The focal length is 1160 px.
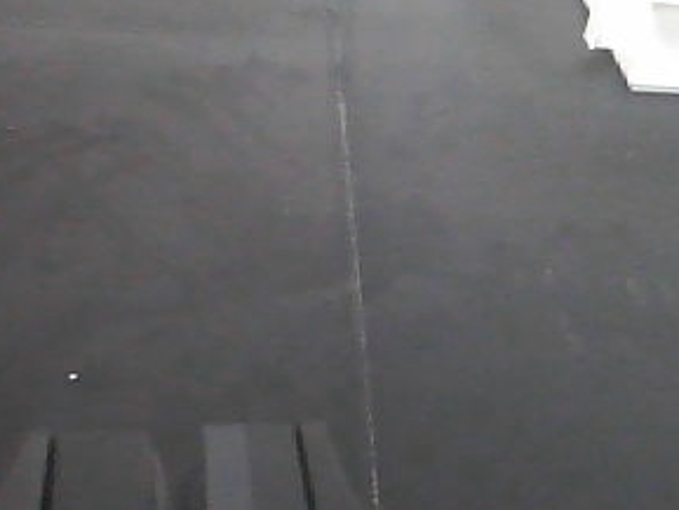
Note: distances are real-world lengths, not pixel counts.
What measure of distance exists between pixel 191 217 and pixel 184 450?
0.423ft

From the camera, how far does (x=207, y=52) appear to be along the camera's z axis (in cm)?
57.9

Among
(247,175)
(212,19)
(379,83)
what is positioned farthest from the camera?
(212,19)

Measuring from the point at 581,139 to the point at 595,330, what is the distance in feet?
0.471

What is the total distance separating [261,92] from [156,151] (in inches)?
3.04

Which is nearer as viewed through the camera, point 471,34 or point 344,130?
point 344,130

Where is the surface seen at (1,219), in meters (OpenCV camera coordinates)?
(-0.130, -0.013, 0.431)

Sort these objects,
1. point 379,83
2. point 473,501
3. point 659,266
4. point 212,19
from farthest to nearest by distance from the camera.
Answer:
point 212,19 → point 379,83 → point 659,266 → point 473,501

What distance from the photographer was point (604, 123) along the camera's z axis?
0.547m

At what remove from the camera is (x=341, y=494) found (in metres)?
0.101

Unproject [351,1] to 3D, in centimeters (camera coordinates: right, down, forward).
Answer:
(0.6, -14.3, 65.1)

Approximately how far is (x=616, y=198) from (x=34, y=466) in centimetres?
41.5

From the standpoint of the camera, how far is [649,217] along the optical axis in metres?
0.479

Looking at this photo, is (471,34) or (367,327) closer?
(367,327)

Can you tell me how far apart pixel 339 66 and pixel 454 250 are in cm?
16.5

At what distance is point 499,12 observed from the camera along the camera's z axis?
65.1cm

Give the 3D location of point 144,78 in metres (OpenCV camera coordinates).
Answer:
(-0.093, -0.085, 0.546)

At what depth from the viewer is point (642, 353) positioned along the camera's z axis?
0.404 metres

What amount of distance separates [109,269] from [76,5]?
0.255 m

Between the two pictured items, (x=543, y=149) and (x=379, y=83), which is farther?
(x=379, y=83)

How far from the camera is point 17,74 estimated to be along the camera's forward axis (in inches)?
21.20

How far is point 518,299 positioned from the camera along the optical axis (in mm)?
422

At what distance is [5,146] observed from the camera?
0.478 metres
